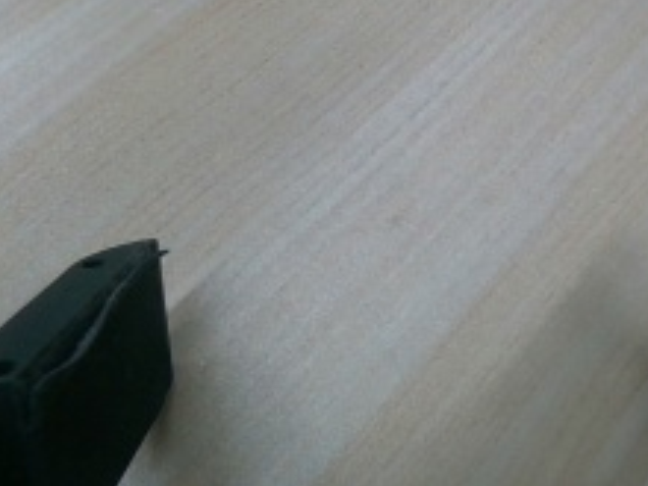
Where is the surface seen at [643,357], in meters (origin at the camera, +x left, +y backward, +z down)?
(-0.054, -0.104, 0.019)

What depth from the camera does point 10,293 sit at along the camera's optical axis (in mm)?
117

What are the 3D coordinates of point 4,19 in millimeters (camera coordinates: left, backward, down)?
(68, -141, -48)

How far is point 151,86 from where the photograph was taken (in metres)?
0.132

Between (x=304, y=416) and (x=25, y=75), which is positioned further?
(x=25, y=75)

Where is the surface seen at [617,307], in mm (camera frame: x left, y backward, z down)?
(-51, -108, 11)

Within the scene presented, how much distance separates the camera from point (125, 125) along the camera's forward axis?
129 mm

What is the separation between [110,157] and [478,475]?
0.088 m

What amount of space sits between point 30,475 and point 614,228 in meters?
0.098

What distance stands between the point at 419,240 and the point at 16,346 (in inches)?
2.73

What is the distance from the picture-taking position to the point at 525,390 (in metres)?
0.104

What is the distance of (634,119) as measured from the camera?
0.122 metres

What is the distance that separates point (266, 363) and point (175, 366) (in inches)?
0.61

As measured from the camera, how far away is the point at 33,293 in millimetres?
115

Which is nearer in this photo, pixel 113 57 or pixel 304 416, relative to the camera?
pixel 304 416

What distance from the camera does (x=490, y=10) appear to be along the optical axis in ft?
0.440

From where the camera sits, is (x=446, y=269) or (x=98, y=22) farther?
(x=98, y=22)

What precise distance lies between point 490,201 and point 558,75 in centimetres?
3.3

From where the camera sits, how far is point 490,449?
0.331 feet

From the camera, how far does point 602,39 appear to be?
129 mm

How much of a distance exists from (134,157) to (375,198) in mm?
47
